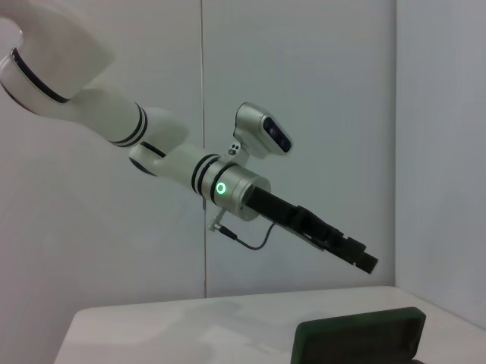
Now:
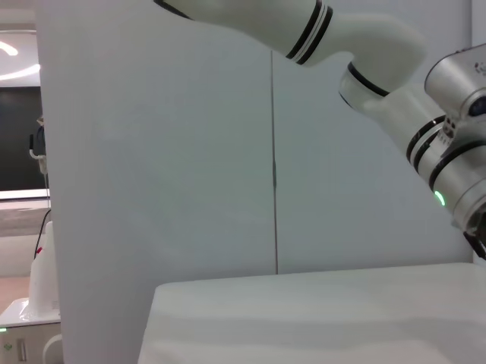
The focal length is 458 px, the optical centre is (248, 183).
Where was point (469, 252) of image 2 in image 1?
[392, 275]
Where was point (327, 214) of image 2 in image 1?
[257, 238]
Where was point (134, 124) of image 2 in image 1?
[57, 145]
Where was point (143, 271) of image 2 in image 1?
[63, 296]
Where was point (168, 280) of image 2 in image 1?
[91, 306]
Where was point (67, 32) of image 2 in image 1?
out of view
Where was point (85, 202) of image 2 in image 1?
[2, 224]
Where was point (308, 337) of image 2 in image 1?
out of view
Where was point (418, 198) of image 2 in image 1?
[345, 223]
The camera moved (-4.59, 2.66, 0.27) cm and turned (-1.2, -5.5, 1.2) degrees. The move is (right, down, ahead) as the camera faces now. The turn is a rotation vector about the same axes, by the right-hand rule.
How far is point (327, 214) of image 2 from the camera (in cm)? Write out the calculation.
In image 1: (257, 238)
Lens distortion: small
With the camera's turn undone = (257, 238) rotated by (1.2, 5.5, -1.2) degrees = (302, 228)
Shift in x = 302 − 327 = -25 px
Pixels from centre = 302 − 248 = 54 px
Depth = (focal length × move right − pixels from centre × move ahead) ÷ shift = (458 × (-4.59) − 54 × 0.27) ÷ (-25) = (-2102.22 − 14.58) ÷ (-25) = -2116.8 ÷ (-25) = 84.7 cm
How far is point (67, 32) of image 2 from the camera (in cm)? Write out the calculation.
In image 1: out of view, so can't triangulate
Depth ≈ 74.0 cm
